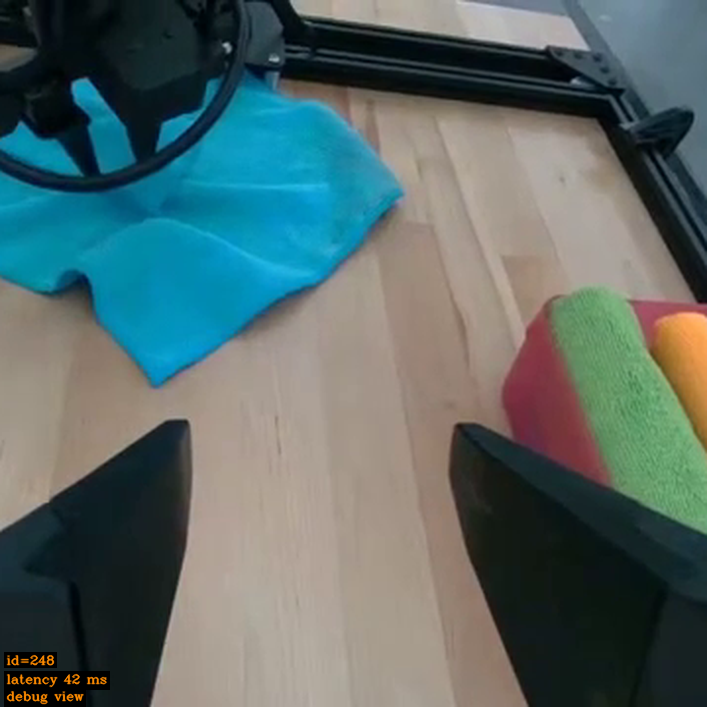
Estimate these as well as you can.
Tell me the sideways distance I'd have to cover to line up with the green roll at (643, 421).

right by 0.166 metres

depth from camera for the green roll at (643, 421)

0.298 metres

